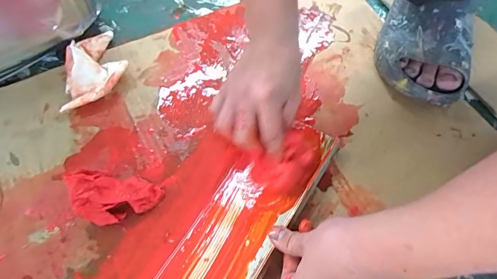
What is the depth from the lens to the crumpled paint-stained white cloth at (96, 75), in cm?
48.3
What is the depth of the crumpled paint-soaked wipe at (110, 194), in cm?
38.9
